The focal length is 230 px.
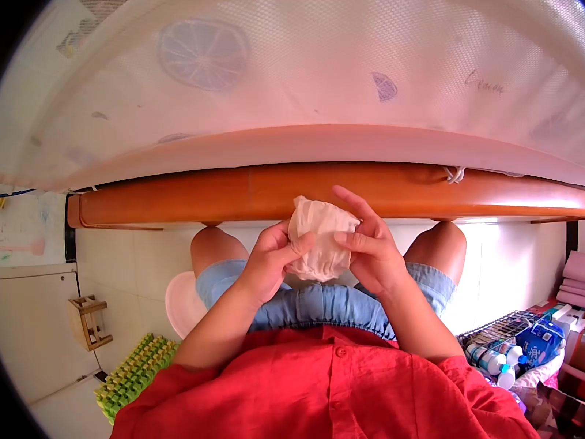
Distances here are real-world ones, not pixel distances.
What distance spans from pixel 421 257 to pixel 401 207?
19.4 cm

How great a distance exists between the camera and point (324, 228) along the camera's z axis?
254 mm

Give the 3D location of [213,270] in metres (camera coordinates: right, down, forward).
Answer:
(-0.190, 0.119, 0.502)

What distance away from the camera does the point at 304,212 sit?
0.263 metres

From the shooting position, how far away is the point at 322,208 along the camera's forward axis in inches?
10.13

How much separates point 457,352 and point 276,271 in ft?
0.942

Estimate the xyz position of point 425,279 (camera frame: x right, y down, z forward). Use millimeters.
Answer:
(284, 132, 412)

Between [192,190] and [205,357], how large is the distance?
282 mm

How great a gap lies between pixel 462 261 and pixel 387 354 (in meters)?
0.387

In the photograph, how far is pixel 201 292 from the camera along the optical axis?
0.498 metres

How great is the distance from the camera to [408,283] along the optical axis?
0.237 metres

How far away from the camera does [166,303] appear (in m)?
0.769

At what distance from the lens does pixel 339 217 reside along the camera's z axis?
10.12 inches

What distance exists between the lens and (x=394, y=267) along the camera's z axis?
0.751 ft

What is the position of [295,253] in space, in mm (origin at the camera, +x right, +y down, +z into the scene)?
(3, 38, 249)

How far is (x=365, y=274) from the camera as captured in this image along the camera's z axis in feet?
0.879
